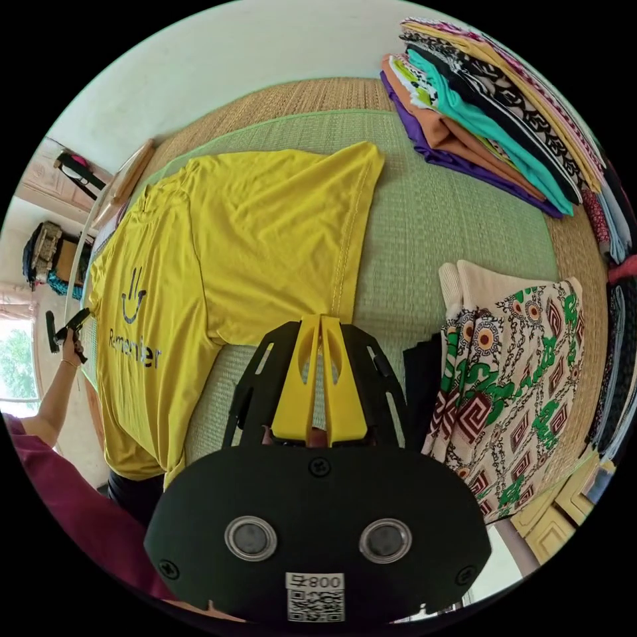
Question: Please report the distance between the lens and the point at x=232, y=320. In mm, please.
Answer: 200 mm.

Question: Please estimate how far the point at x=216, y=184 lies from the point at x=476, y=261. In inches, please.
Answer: 15.1 in.

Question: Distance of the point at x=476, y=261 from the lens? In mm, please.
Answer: 153 mm.

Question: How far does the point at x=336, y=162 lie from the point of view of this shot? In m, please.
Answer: 0.182 m.

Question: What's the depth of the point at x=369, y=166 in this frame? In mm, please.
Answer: 173 mm.

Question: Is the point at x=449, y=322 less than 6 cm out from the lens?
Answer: Nope.

